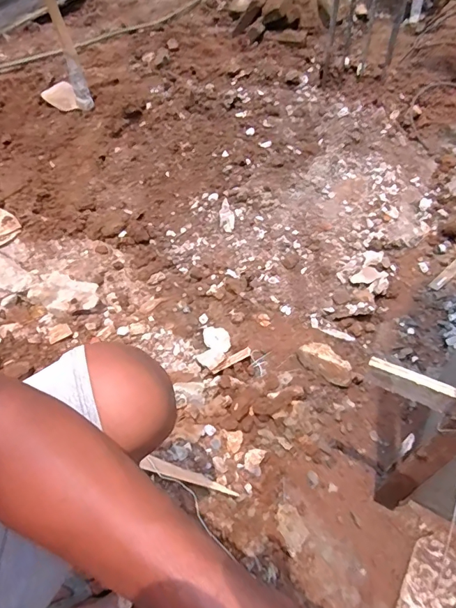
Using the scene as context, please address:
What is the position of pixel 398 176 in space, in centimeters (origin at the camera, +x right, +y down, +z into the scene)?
(54.5, -40.7, 137.6)

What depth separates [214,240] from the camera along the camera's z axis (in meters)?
1.227

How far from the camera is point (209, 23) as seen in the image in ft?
7.463

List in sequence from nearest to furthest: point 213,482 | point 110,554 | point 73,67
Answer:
point 110,554
point 213,482
point 73,67

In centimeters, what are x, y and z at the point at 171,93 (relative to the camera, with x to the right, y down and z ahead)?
(-21.4, -79.6, 162.3)

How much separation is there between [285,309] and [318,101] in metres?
0.904

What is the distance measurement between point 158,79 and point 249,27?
2.013 feet

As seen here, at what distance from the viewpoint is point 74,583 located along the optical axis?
595 millimetres

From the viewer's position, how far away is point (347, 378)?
907mm

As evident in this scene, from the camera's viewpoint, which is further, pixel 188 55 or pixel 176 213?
pixel 188 55

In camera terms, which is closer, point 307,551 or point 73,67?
point 307,551

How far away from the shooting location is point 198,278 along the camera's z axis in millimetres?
1147

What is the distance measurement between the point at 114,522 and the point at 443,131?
169.3cm

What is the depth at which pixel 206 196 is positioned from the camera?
132.8cm

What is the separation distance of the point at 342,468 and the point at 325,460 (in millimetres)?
32

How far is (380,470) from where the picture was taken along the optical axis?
81.0cm

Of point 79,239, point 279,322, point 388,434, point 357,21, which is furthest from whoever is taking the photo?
point 357,21

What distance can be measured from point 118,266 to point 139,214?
195 millimetres

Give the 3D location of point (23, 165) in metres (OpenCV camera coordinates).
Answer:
(-0.690, -0.466, 1.450)

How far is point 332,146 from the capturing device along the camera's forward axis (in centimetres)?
142.7

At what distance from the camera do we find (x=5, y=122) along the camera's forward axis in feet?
5.500

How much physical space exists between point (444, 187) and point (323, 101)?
1.725 feet

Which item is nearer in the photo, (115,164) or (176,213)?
(176,213)
